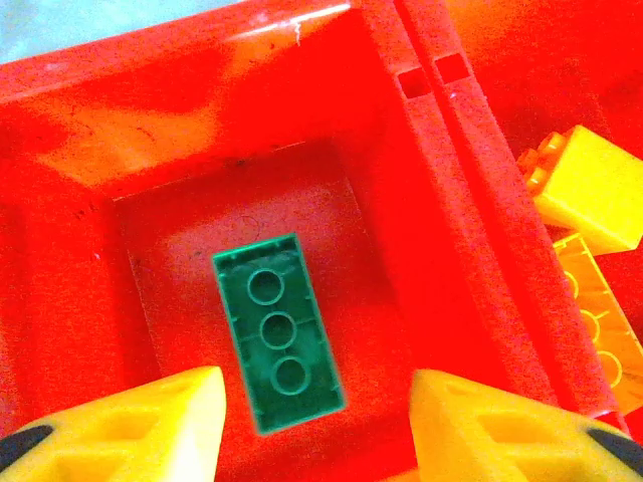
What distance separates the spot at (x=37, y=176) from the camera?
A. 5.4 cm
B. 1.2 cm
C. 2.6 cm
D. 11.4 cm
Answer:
D
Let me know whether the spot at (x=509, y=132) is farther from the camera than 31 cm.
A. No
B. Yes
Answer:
A
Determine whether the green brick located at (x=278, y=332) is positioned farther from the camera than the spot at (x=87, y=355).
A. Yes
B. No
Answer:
A
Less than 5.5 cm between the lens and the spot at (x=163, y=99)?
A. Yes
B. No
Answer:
B
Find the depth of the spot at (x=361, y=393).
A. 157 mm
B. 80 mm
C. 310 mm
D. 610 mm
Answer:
A
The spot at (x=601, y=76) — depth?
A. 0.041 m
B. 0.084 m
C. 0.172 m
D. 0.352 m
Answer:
C
